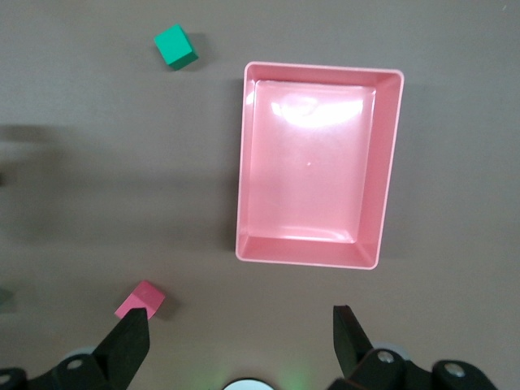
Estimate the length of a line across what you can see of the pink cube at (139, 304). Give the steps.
Actual size ≈ 5.9 cm
Opposite edges: (129, 295), (152, 315)
Size in pixels = √((152 - 129)² + (315 - 295)²) = 30 px
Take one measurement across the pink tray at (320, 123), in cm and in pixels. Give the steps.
Actual size ≈ 32.5 cm
Opposite edges: (313, 264), (324, 67)
Size in pixels = √((324 - 313)² + (264 - 67)²) = 197 px
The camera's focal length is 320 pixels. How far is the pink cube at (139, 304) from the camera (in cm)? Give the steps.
Distance from the camera = focal length · actual size / size in pixels = 320 · 5.9 / 30 = 62.9 cm
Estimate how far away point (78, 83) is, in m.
0.587
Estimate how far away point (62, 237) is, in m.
0.651
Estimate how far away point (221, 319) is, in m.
0.674
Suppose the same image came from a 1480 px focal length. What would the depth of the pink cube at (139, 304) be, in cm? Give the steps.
Distance from the camera = focal length · actual size / size in pixels = 1480 · 5.9 / 30 = 291.1 cm
